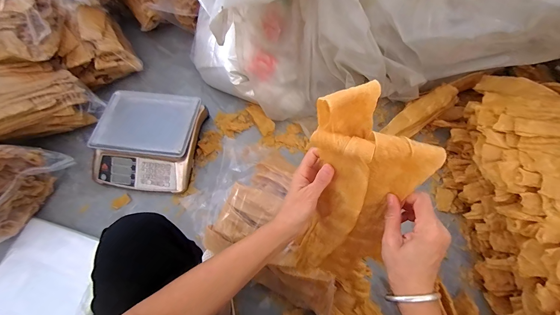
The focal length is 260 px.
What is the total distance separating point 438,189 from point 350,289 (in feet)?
1.420

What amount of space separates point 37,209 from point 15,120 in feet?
0.947

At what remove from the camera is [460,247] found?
28.81 inches

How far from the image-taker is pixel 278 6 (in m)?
0.870

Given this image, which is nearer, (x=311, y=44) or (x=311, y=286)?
(x=311, y=286)

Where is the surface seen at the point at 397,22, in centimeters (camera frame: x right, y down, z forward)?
(34.7, -39.8, 75.6)

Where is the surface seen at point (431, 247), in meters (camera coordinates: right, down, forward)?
(0.164, 0.097, 0.276)

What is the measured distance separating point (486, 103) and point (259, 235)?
2.542 ft

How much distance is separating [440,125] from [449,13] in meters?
0.338

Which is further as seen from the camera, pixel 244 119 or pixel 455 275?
pixel 244 119

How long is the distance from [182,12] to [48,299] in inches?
43.89

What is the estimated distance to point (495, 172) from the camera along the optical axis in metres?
0.613

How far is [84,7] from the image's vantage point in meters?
0.972

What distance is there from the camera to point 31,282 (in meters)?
0.759

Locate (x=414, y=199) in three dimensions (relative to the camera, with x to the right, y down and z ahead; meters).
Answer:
(0.159, 0.050, 0.301)

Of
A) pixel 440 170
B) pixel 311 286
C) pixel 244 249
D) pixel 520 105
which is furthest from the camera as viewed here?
pixel 440 170

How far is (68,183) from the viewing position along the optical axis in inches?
34.78

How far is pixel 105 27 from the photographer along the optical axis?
97.4 centimetres

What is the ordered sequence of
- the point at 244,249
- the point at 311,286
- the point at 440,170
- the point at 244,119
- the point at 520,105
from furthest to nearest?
the point at 244,119 > the point at 440,170 > the point at 520,105 > the point at 311,286 > the point at 244,249

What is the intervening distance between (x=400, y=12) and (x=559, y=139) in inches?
19.83

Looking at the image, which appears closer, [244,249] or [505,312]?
[244,249]

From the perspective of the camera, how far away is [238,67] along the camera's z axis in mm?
827

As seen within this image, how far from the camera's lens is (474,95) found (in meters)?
0.876
